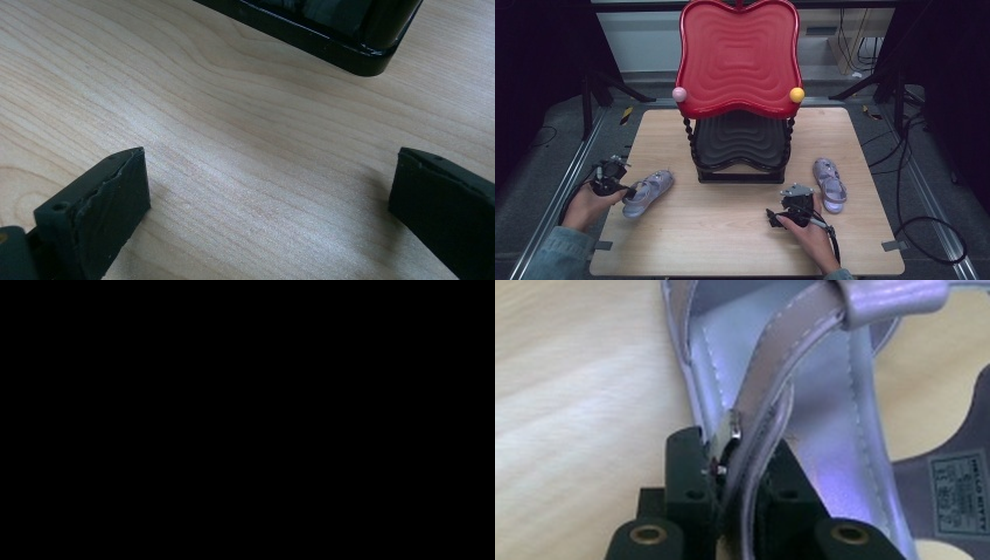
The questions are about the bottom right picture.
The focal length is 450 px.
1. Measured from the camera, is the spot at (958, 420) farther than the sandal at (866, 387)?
Yes.
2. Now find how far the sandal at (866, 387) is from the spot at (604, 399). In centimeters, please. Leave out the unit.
9.2
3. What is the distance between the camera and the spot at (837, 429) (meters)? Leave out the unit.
0.125
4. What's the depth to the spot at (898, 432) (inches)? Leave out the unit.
7.1
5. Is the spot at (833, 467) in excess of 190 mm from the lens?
No.
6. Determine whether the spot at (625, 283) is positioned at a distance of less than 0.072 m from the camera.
No.
